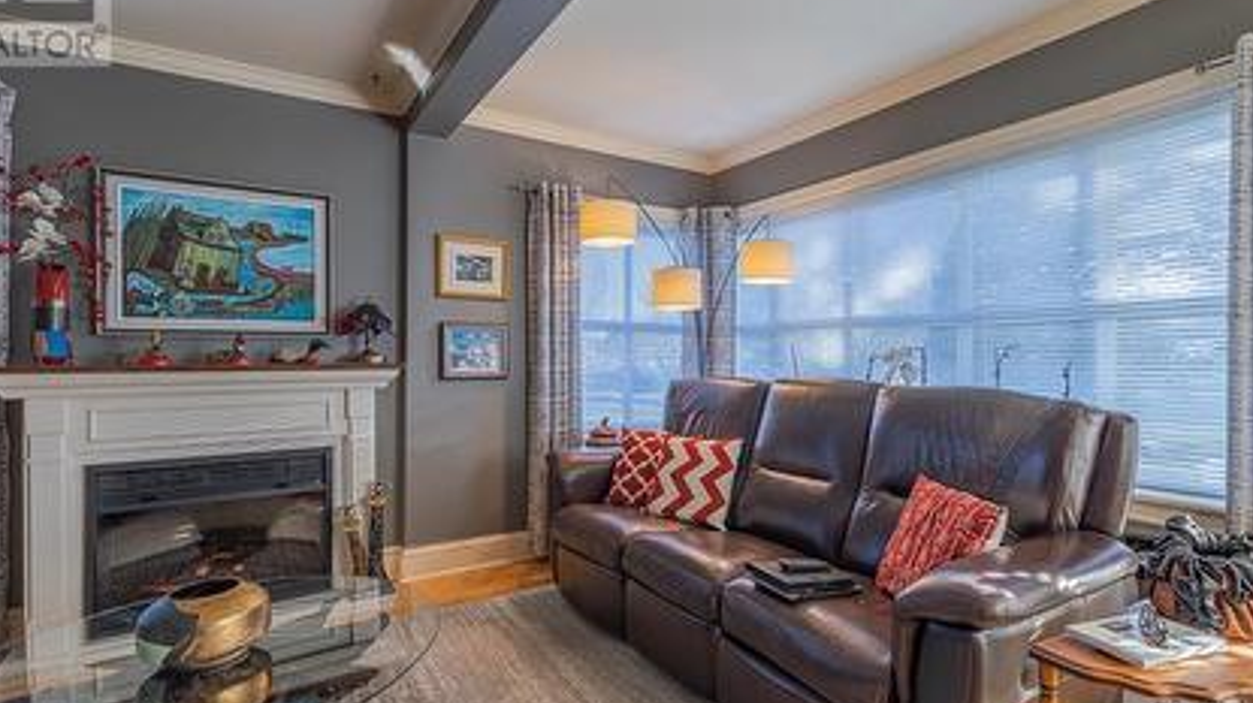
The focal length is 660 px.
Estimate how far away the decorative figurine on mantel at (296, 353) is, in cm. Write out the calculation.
Endpoints: (270, 352), (323, 352)
Physical size: about 26.6 cm
Apparent size = 323 - 270 = 53 px
Depth = focal length * physical size / apparent size = 660 * 26.6 / 53 = 331.2 cm
